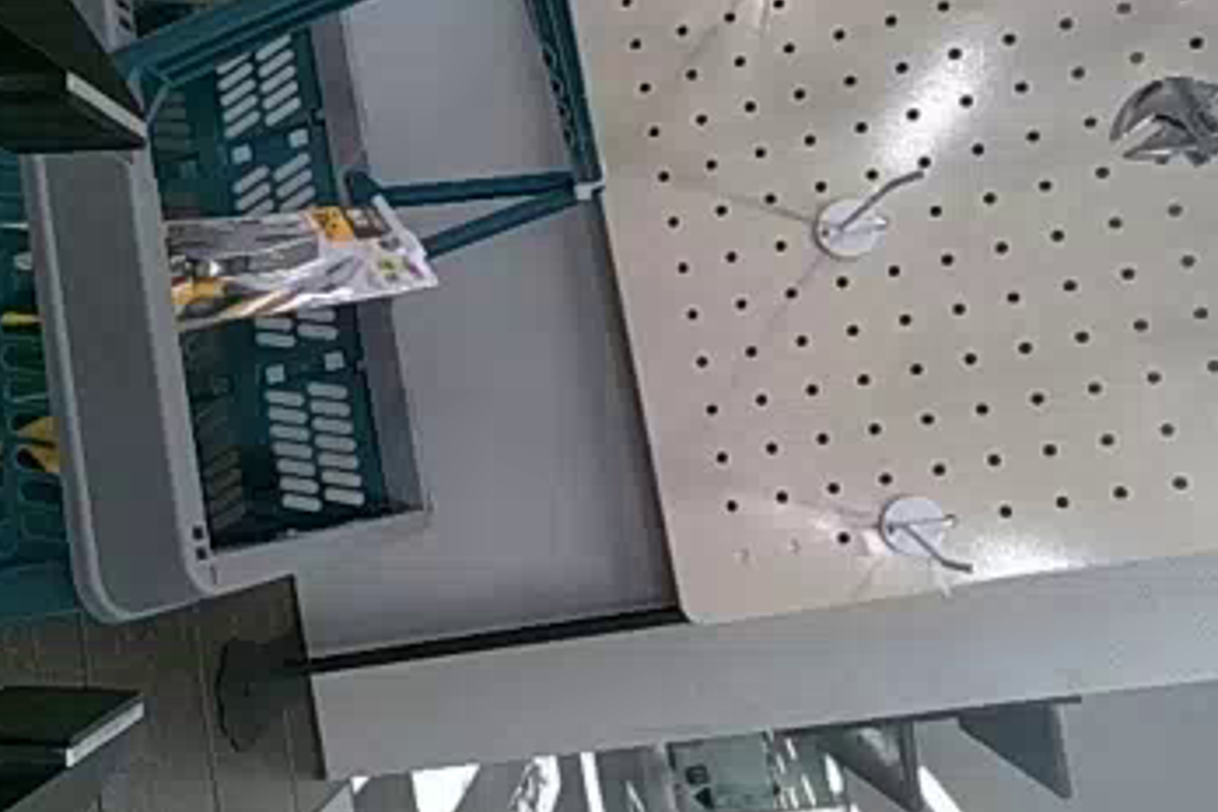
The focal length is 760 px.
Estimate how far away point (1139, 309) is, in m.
0.409
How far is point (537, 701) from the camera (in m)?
0.485
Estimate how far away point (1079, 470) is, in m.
0.411
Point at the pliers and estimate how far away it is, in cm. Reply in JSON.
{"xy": [1195, 110], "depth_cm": 32.9}
